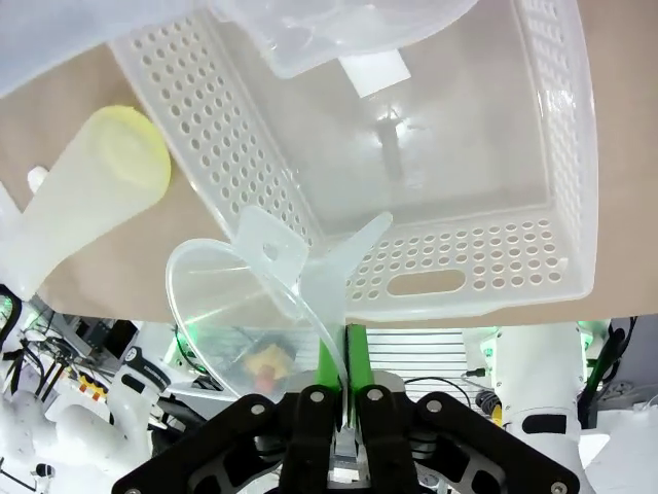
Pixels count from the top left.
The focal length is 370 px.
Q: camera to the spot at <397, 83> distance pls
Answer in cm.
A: About 21.1 cm.
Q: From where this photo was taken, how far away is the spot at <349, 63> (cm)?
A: Estimated at 20.9 cm.
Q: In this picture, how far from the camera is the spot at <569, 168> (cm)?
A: Around 17.1 cm.
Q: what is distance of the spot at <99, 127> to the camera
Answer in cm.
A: Around 24.8 cm.
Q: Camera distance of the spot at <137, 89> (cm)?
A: It's roughly 17.0 cm from the lens.
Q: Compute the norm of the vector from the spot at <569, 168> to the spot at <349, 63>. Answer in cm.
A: It's about 14.3 cm.
